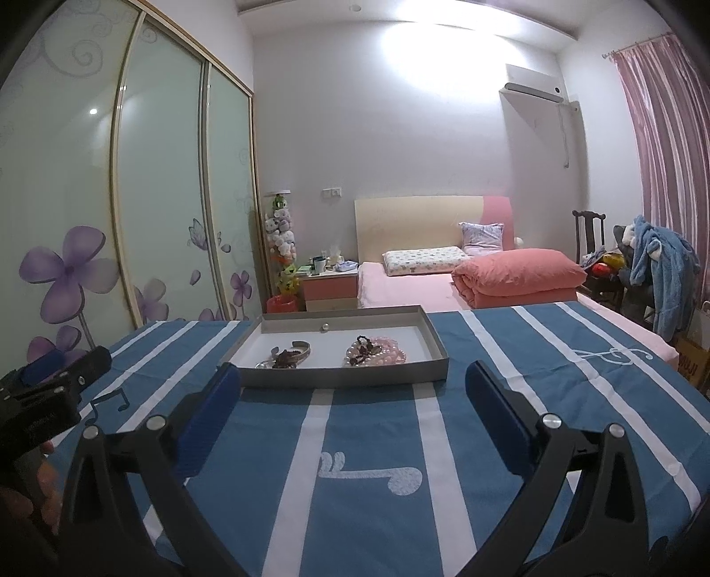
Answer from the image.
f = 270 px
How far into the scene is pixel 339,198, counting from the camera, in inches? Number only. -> 90.7
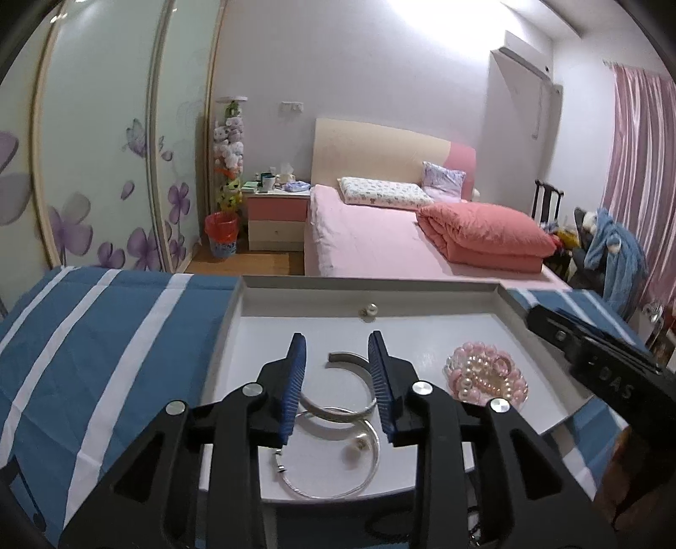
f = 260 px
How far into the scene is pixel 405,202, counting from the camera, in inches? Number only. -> 67.2
